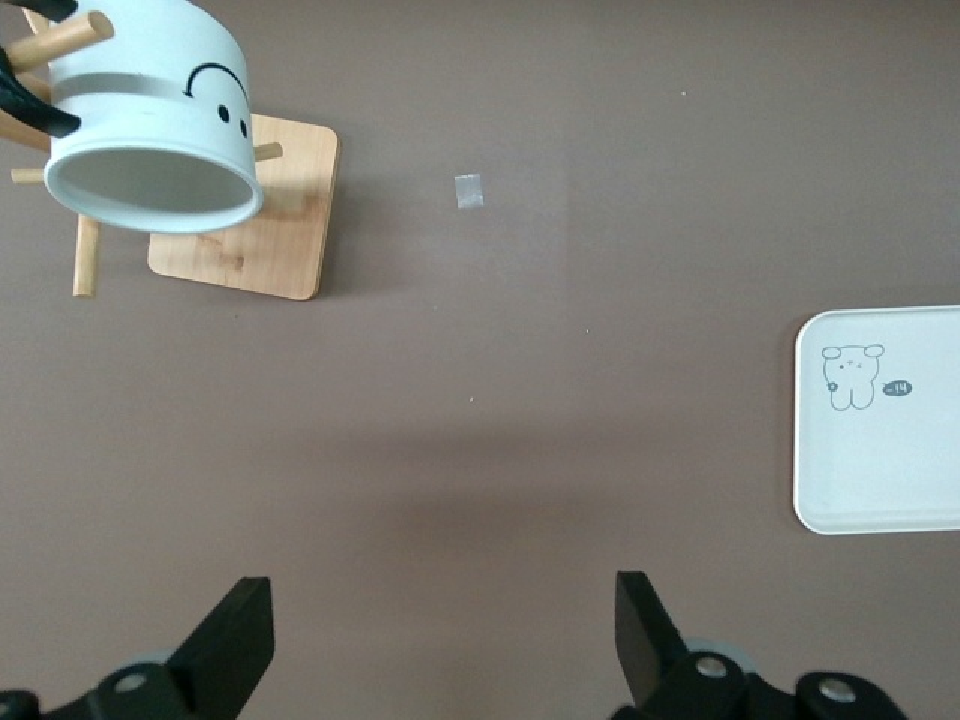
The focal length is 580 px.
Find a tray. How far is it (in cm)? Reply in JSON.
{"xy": [878, 371], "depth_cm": 55.2}
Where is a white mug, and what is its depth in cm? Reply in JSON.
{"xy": [128, 83], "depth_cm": 25.5}
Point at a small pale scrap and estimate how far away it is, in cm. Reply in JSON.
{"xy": [468, 186], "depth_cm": 54.2}
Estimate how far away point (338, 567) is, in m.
0.583
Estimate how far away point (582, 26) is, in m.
0.526
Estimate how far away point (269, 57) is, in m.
0.533
